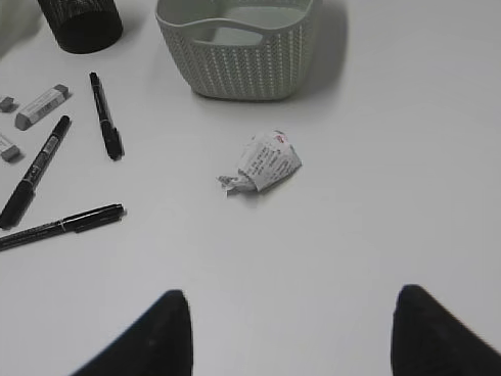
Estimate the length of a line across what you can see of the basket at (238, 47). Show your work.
Real span ≈ 13.7 cm
Opposite edges: (169, 48), (313, 48)
Span in the image = 313 - 169 = 144 px
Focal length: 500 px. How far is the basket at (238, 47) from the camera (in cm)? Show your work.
Depth = focal length * real span / span in the image = 500 * 13.7 / 144 = 47.6 cm
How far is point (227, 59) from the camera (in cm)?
46.6
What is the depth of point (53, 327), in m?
0.370
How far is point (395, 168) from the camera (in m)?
0.447
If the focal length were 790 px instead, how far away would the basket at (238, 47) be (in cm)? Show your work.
Depth = focal length * real span / span in the image = 790 * 13.7 / 144 = 75.2 cm
